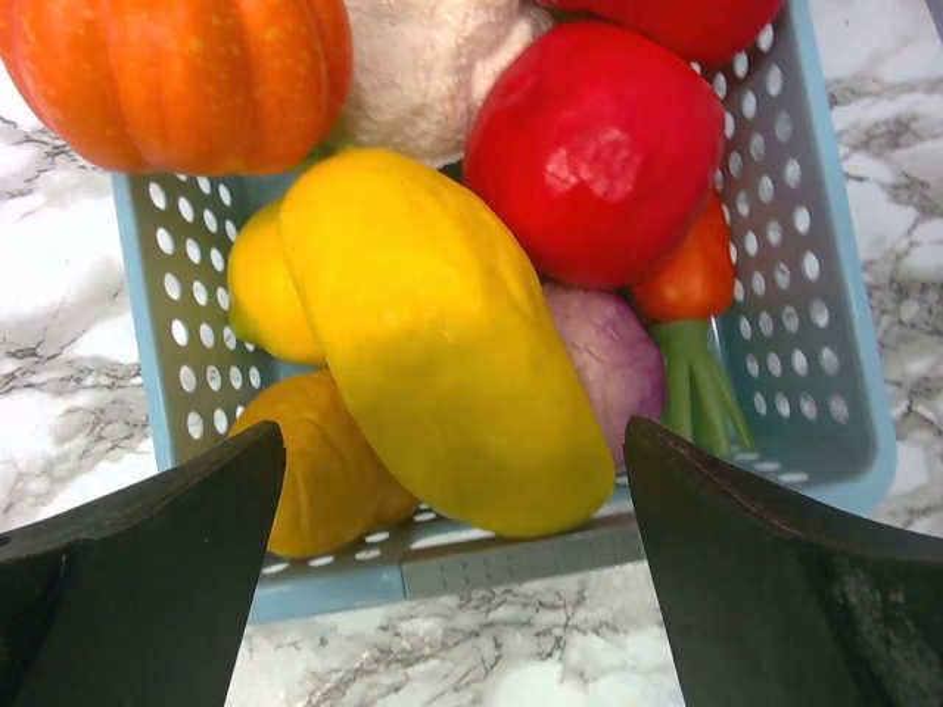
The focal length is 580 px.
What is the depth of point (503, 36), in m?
0.19
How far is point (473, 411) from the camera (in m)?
0.14
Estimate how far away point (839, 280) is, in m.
0.17
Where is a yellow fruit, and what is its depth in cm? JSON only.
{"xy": [342, 494], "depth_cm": 16.9}
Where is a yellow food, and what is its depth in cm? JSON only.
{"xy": [267, 315], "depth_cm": 18.8}
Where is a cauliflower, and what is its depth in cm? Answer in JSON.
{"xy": [430, 58], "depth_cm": 17.8}
